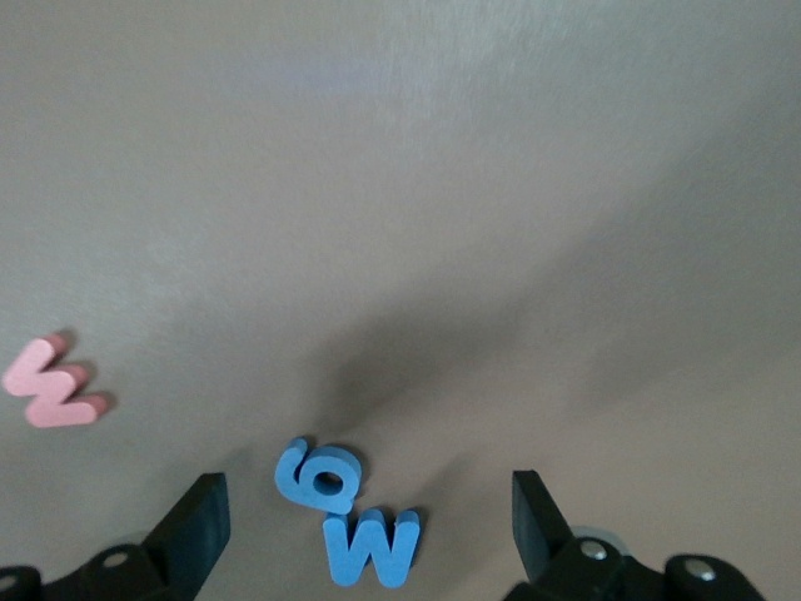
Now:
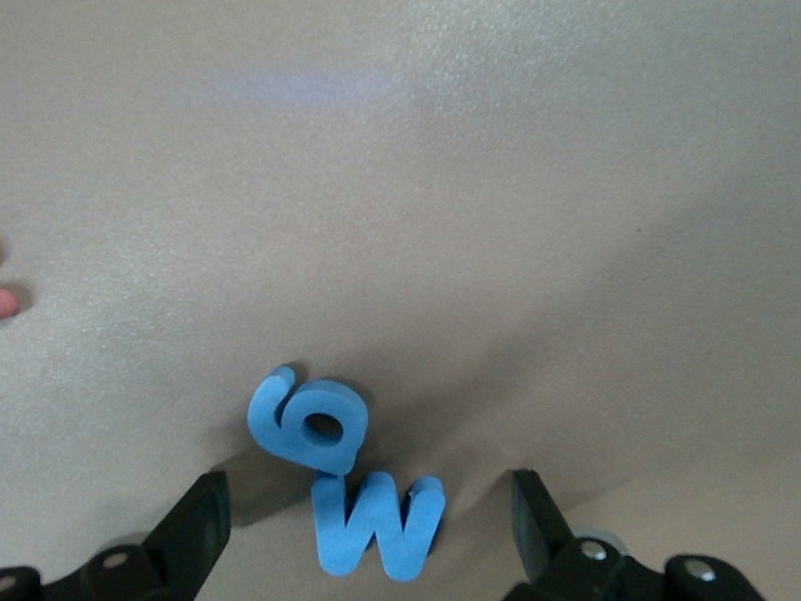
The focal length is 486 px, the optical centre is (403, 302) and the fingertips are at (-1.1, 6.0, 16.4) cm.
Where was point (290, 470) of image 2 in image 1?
[307, 512]
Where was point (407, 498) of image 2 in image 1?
[392, 528]
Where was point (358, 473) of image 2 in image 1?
[355, 512]
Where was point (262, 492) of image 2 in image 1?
[286, 528]
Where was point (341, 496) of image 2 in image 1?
[344, 529]
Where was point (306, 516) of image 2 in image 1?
[319, 544]
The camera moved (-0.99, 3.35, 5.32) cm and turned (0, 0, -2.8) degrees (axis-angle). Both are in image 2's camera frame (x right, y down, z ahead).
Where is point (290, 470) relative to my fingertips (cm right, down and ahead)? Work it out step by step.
Match in image 1: (307, 512)
Lens distortion: small
With the camera's turn undone = (307, 512) rotated by (0, 0, 2.8) degrees = (297, 507)
Shift in y = 507 - 470 = 37 px
Pixels from centre = 507 - 302 = 205 px
Depth = (focal length * move down - pixels from centre * move ahead) / shift = (486 * 3.35 - 205 * 5.32) / 37 = (1628.1 - 1090.6) / 37 = 537.5 / 37 = 14.5 cm
Right of the camera = (x - centre x) * depth / focal length = (290 - 403) * 14.5 / 486 = -3.4 cm
Down from the camera = (y - centre y) * depth / focal length = (470 - 302) * 14.5 / 486 = 5.0 cm
From the fingertips = (right, down, depth) - fingertips = (-3.4, 5.0, 14.5) - (-1.1, 6.0, 16.4) = (-2.3, -1.0, -1.9) cm
Is that point where the fingertips would close? maybe
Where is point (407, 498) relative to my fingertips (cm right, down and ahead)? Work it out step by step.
Match in image 1: (392, 528)
Lens distortion: small
With the camera's turn undone = (392, 528) rotated by (0, 0, 2.8) degrees = (381, 527)
Shift in y = 527 - 498 = 29 px
Pixels from centre = 527 - 302 = 225 px
Depth = (focal length * move down - pixels from centre * move ahead) / shift = (486 * 3.35 - 225 * 5.32) / 29 = (1628.1 - 1197) / 29 = 431.1 / 29 = 14.9 cm
Right of the camera = (x - centre x) * depth / focal length = (407 - 403) * 14.9 / 486 = 0.1 cm
Down from the camera = (y - centre y) * depth / focal length = (498 - 302) * 14.9 / 486 = 6.0 cm
From the fingertips = (right, down, depth) - fingertips = (0.1, 6.0, 14.9) - (-1.1, 6.0, 16.4) = (1.2, 0.0, -1.5) cm
Is that point where the fingertips would close? yes
